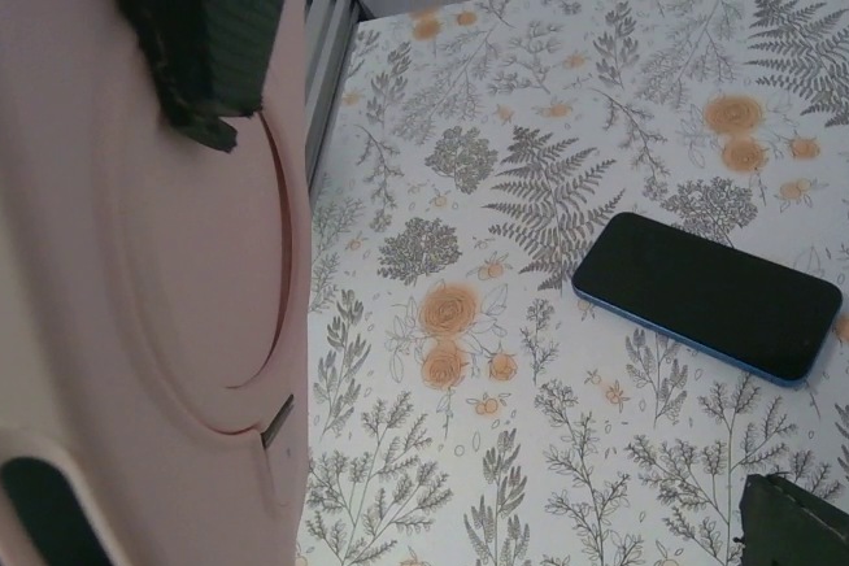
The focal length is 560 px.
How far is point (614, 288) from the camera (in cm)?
34.9
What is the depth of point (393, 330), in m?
0.378
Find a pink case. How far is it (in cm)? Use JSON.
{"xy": [129, 243], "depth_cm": 5.1}
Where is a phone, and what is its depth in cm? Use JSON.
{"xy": [714, 297], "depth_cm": 33.2}
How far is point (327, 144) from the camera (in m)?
0.484
